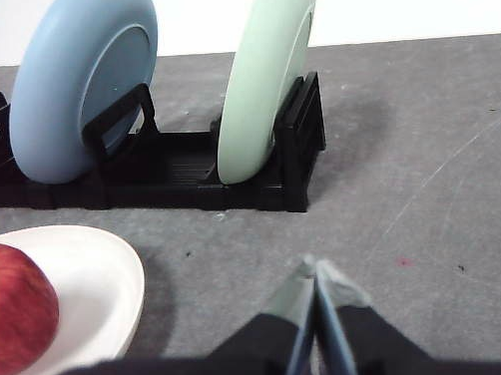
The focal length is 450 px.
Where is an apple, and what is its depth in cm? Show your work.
Pixel: (16, 310)
Edge pixels: (24, 253), (24, 369)
Apparent span = 369 − 253 = 116 px
Actual span ≈ 6.3 cm
Depth = focal length × actual span / apparent span = 450 × 6.3 / 116 = 24.4 cm
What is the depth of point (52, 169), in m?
0.358
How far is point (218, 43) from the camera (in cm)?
78.6
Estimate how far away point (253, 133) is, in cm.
30.3
